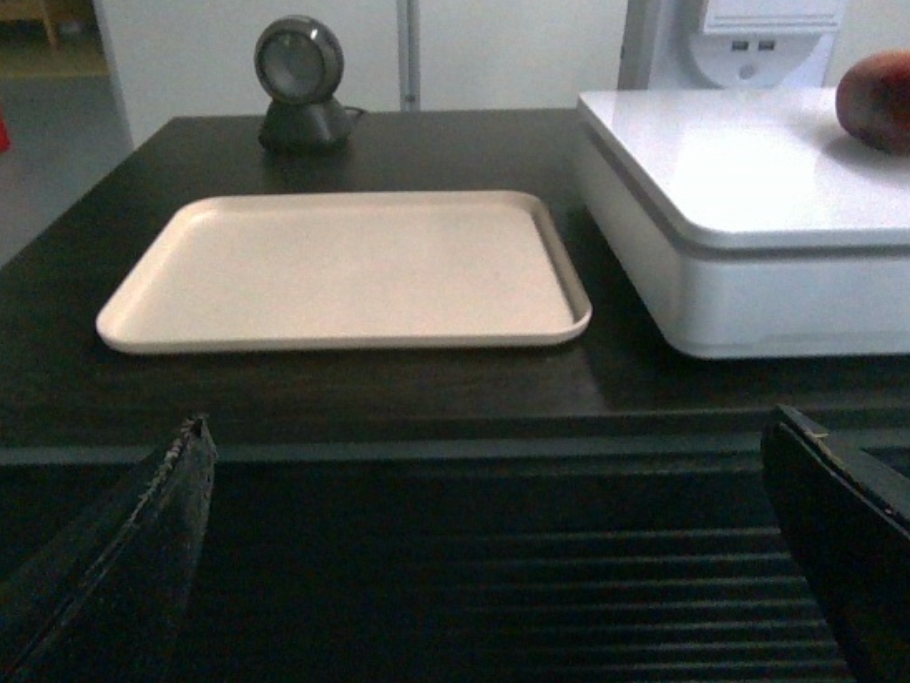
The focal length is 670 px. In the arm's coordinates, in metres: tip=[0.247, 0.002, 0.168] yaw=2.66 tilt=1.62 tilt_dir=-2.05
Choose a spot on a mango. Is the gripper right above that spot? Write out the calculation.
Mango: pixel (894, 103)
Going straight down, the gripper lands: below the picture
Error right in the picture: about 0.264 m
Error up in the picture: about 0.313 m
Picture right, in the arm's axes = (cos(yaw), sin(yaw)) = (cos(2.66), sin(2.66)) = (-0.886, 0.463)
Picture up, in the arm's axes = (-sin(yaw), cos(yaw)) = (-0.463, -0.886)
Move = error right * picture right + error up * picture up = 0.264 * (-0.886, 0.463) + 0.313 * (-0.463, -0.886) = (-0.379, -0.155) m
Target = tip + move = (0.247, 0.002) + (-0.379, -0.155) = (-0.132, -0.153) m
Distance to move = sqrt((-0.379)^2 + (-0.155)^2) = 0.409 m
Lined up (within 0.02 m)? 0.409 >= 0.02, so no
